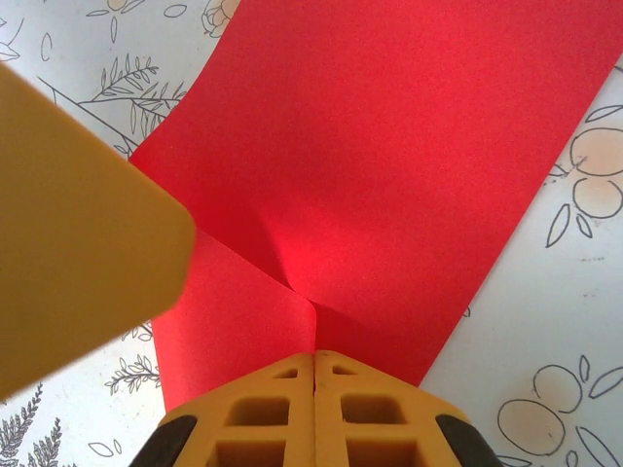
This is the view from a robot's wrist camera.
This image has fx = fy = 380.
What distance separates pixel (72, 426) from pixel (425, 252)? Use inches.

4.7

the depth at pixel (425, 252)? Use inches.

3.6

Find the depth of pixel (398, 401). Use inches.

2.7

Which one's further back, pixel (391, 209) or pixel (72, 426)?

pixel (72, 426)

